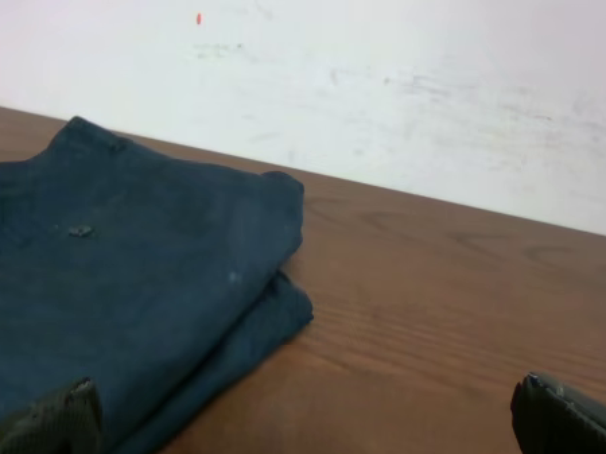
Prompt: Looking at the gripper, is the navy garment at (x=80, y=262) off to its left or its right?
Response: Left

Prompt: How far off is the navy garment from whoever took this picture? I need it in cm.
Response: Around 26.1 centimeters

